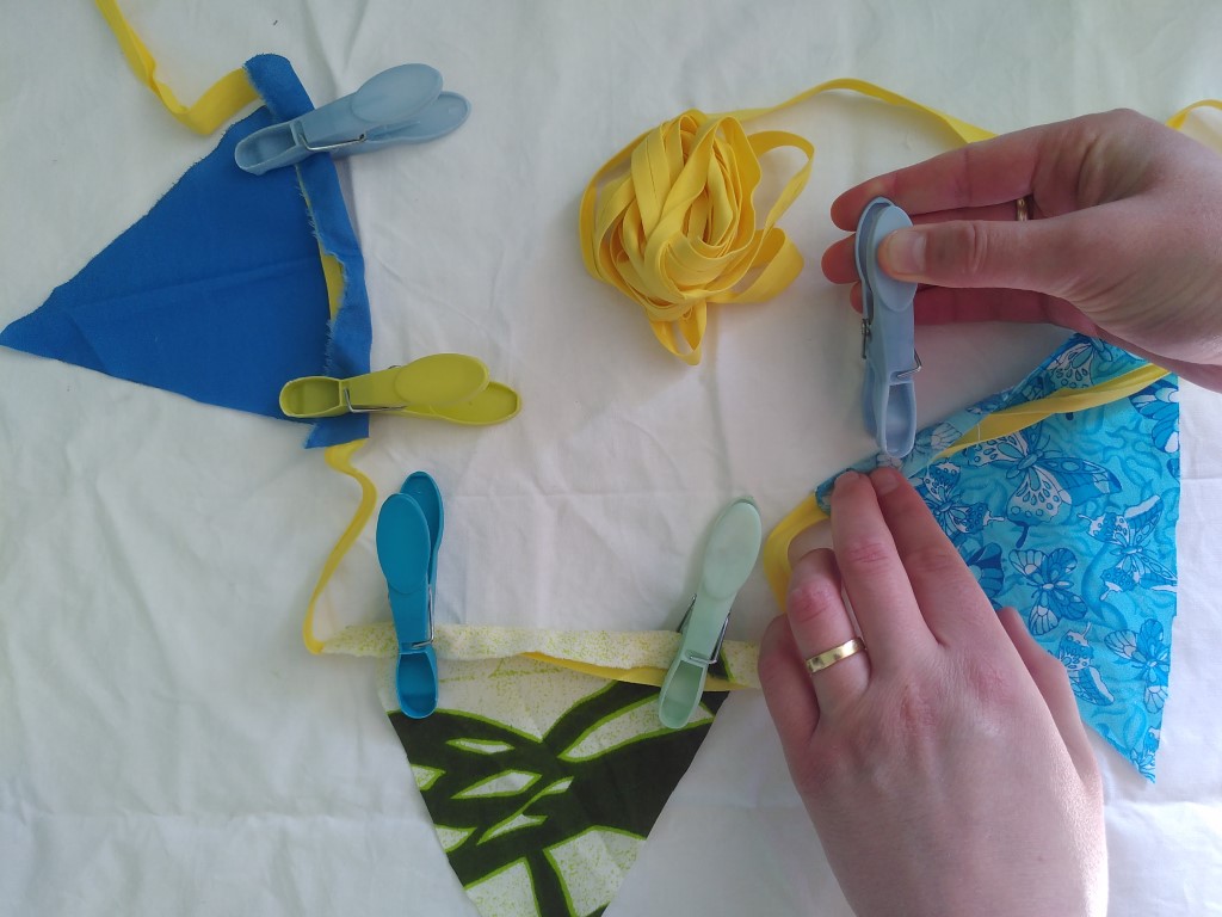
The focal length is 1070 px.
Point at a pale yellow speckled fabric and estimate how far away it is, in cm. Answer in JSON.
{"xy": [544, 644], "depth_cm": 36.2}
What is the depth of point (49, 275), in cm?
39.4
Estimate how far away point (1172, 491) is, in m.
0.354
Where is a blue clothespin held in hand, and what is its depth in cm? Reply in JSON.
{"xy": [886, 334], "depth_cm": 33.1}
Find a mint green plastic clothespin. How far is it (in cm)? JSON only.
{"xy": [711, 608], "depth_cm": 34.9}
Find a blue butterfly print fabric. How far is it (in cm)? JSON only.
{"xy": [1072, 529], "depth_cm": 35.0}
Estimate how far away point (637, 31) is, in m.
0.386
